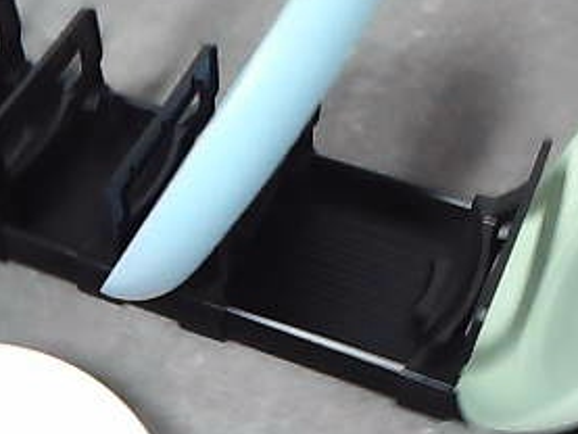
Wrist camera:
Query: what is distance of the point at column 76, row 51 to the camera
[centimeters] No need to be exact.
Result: ~47 cm.
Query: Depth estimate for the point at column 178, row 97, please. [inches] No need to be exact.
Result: ~17 in.
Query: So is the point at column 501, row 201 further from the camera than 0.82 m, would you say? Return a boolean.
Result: False
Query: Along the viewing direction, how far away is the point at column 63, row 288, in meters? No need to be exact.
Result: ~0.46 m.
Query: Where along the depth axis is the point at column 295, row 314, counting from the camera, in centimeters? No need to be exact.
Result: ~44 cm.
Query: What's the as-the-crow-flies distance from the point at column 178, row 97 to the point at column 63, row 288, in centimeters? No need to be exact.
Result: ~11 cm.
